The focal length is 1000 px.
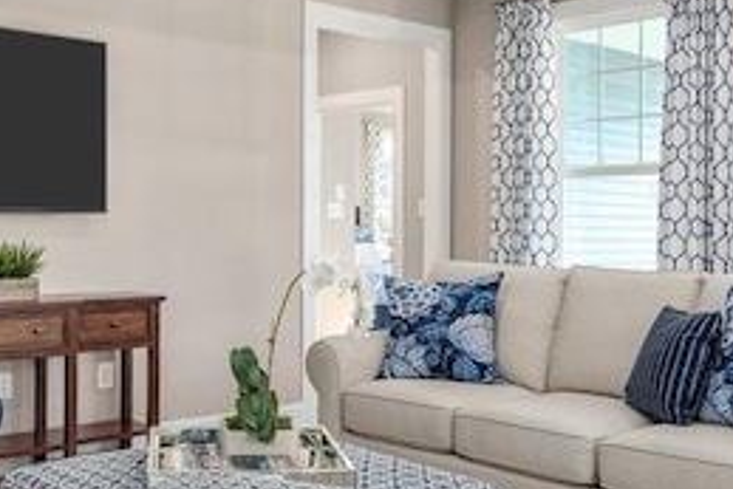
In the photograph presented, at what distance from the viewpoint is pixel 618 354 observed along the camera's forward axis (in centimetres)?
371

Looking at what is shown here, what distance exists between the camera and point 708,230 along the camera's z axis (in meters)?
5.20

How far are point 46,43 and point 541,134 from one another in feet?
9.47

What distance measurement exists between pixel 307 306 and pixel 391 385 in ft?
6.08

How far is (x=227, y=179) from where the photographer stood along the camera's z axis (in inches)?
207

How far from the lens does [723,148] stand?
5114 millimetres

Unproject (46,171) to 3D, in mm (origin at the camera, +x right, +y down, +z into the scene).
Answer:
(-1455, -334, 4484)

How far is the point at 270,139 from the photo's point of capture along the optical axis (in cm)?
545

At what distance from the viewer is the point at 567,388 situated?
3838 millimetres

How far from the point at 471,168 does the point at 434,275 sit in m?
2.04

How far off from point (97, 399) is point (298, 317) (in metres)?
1.36

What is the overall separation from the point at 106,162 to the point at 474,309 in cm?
192

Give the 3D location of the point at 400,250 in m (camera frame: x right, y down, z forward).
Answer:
(0.22, 0.04, 6.79)

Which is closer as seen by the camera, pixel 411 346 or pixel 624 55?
pixel 411 346

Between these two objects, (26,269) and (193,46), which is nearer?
(26,269)

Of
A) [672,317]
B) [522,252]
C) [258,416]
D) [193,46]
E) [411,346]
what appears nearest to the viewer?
[258,416]

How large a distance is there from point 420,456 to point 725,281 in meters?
1.24

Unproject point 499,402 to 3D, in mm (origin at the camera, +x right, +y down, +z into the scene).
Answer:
(463, 557, 3560)

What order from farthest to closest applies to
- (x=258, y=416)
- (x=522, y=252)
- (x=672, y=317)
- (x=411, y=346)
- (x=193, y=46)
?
(x=522, y=252), (x=193, y=46), (x=411, y=346), (x=672, y=317), (x=258, y=416)

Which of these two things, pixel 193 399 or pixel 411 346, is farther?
pixel 193 399

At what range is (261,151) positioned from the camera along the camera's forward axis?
5.42m

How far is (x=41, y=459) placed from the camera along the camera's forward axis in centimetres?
424

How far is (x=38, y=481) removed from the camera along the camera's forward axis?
2469mm
